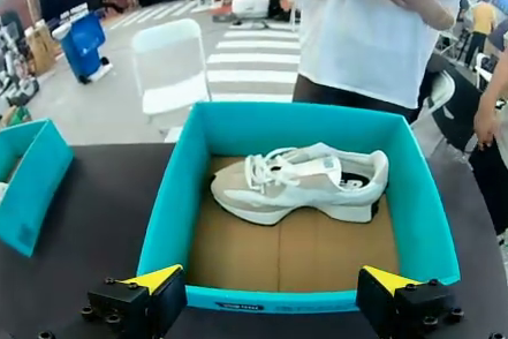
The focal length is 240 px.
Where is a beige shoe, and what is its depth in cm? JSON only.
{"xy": [303, 181], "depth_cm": 33.2}
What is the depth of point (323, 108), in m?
0.39
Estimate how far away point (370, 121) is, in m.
0.40
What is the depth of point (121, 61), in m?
2.58
